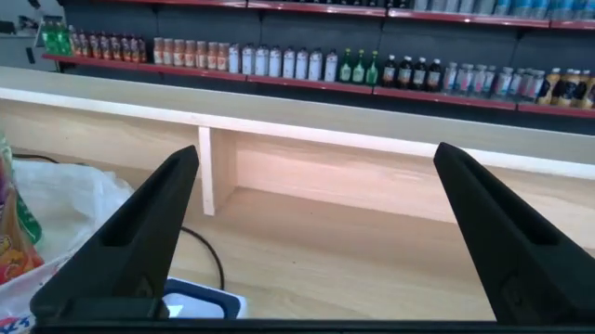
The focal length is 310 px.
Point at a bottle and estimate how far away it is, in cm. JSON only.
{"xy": [420, 69], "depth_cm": 168.1}
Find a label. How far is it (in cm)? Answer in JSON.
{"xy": [290, 55], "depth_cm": 181.5}
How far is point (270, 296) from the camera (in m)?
0.350
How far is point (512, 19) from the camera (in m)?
1.489
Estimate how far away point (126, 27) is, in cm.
207.5
